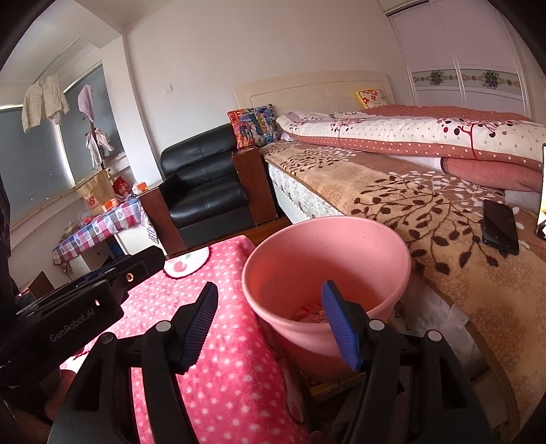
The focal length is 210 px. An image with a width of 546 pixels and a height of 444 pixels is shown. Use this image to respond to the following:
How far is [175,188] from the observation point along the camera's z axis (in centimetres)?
156.0

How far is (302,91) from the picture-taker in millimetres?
1691

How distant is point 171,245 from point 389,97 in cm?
277.6

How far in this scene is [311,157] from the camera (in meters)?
0.879

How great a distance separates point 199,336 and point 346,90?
2.397 metres

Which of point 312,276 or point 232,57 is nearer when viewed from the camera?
point 312,276

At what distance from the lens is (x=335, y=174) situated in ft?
1.988

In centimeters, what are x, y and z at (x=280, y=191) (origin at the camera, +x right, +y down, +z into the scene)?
(5.5, -25.1, 129.0)

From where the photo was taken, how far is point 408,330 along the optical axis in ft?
1.071

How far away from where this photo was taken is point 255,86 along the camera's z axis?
1.617 meters

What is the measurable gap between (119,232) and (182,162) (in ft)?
2.730

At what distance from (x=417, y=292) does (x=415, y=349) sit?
282mm

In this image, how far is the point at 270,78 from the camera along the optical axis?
1605mm

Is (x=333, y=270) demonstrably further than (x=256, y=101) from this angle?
No

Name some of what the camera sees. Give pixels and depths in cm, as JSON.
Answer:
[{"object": "bin", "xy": [372, 273], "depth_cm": 33.1}]

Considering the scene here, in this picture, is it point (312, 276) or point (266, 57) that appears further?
point (266, 57)

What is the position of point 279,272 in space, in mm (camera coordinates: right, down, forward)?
(14, 69, 352)

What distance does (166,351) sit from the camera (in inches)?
2.46
